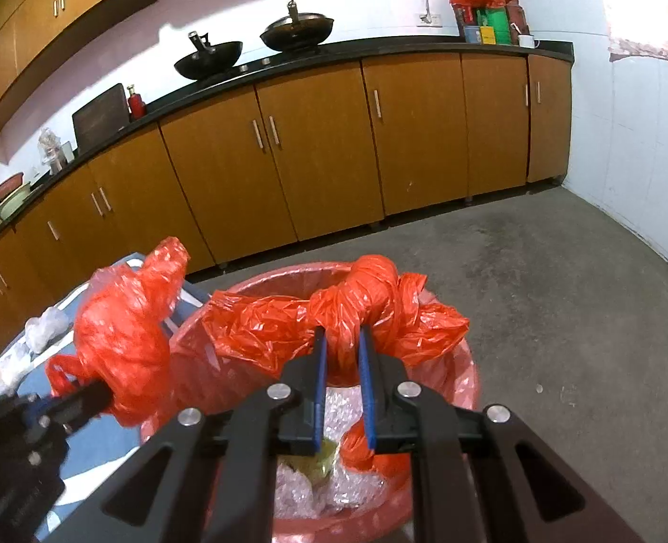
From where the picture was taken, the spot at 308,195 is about 110 centimetres away.
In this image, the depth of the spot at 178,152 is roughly 90 centimetres.
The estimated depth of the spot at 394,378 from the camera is 9 centimetres.
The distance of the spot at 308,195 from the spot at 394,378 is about 107 centimetres.
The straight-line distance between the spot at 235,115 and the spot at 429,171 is 79 centimetres.
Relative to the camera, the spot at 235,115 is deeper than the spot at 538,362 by 25 centimetres.
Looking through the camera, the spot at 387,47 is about 78 centimetres away.
